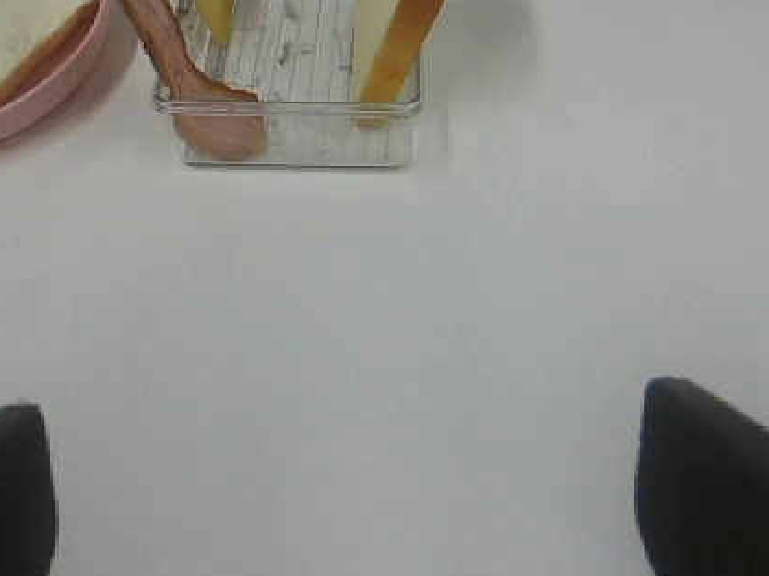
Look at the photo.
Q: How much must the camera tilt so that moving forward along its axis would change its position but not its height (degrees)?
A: about 55°
